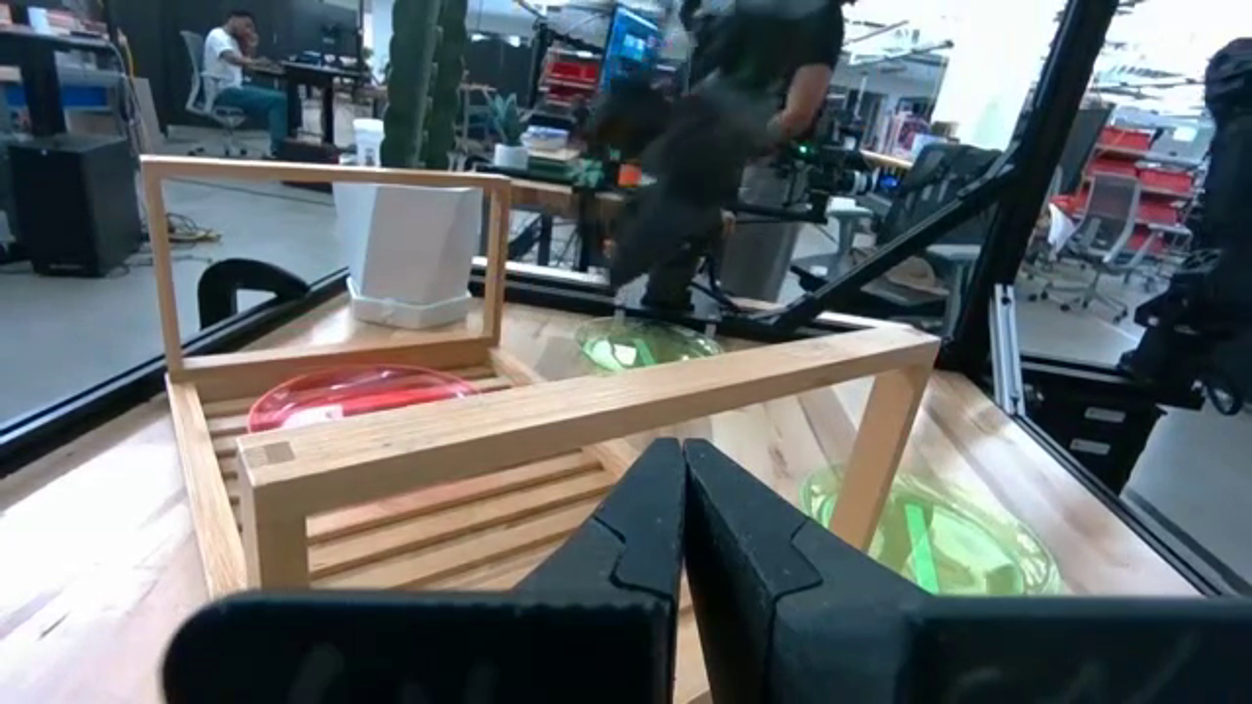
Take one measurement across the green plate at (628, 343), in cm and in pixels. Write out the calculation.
Actual size ≈ 16.0 cm
Edge pixels: (580, 345), (718, 345)
Size in the image = 718 - 580 = 138 px
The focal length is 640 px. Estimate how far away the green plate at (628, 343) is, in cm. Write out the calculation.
Distance from the camera = focal length * actual size / size in the image = 640 * 16.0 / 138 = 74.2 cm
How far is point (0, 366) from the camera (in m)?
2.140
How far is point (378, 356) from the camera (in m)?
0.533
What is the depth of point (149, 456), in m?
0.389
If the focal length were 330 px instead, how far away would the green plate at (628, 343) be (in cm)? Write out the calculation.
Distance from the camera = focal length * actual size / size in the image = 330 * 16.0 / 138 = 38.3 cm
